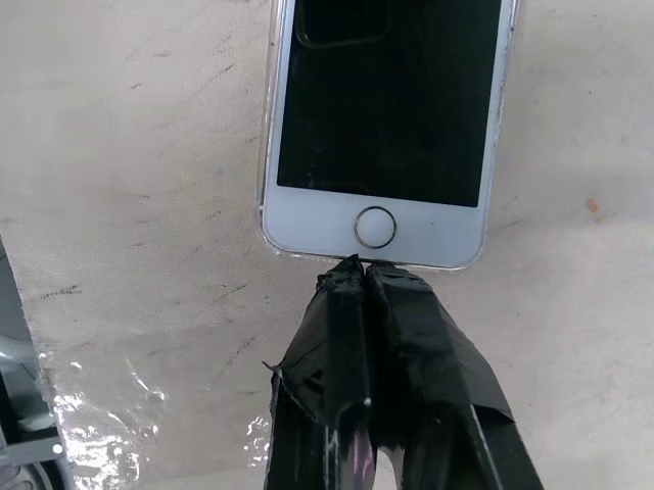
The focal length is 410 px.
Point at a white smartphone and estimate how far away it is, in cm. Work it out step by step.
Position in the image: (339, 153)
Edge pixels: (267, 113), (497, 136)
Apparent size = √((497 − 267)² + (136 − 113)²) = 231 px
True size ≈ 6.0 cm
Depth = focal length × true size / apparent size = 410 × 6.0 / 231 = 10.6 cm
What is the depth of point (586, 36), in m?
0.11
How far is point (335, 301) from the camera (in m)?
0.07
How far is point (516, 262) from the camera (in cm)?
11.9
